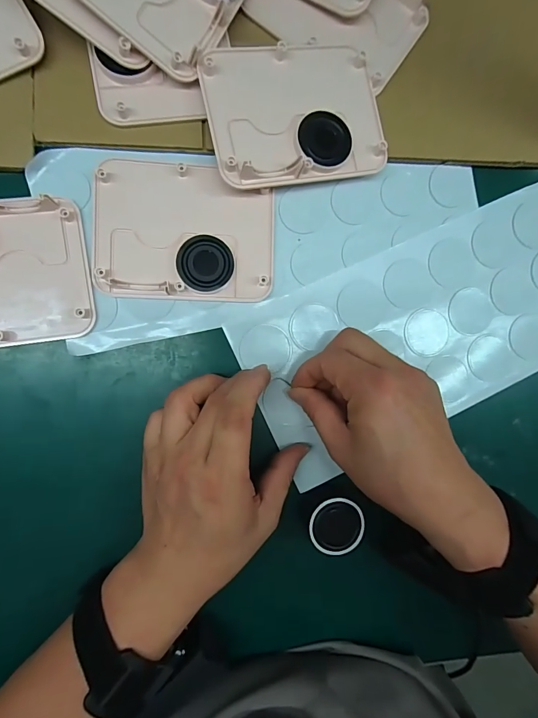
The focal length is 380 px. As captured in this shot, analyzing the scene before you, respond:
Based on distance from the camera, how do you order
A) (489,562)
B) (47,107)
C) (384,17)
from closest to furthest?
(489,562) < (47,107) < (384,17)

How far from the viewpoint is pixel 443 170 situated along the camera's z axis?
29.8 cm

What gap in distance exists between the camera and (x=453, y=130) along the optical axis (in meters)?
0.30

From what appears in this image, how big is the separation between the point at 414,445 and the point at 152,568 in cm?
16.8

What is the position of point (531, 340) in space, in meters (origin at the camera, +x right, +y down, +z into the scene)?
(0.218, -0.015, 0.312)

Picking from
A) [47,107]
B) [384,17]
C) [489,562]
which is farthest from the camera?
[384,17]

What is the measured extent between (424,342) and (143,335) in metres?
0.22

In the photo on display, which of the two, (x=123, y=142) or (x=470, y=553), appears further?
(x=123, y=142)

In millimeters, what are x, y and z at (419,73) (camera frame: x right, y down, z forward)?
(117, -222, 292)

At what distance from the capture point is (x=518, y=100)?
12.03 inches

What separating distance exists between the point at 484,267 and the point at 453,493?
0.19 meters

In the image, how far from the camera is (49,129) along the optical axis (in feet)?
0.83

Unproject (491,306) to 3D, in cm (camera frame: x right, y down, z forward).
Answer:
(18.2, -4.3, 30.7)

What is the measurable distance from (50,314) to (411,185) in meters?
0.29

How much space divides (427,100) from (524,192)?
109 mm

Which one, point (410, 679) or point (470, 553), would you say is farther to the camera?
point (410, 679)

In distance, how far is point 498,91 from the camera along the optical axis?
0.994 feet

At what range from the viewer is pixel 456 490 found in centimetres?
21.0

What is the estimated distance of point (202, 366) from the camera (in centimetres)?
27.7

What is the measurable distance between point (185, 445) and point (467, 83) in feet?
1.14

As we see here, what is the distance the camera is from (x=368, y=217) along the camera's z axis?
29.4cm

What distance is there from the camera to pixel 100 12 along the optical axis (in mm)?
231
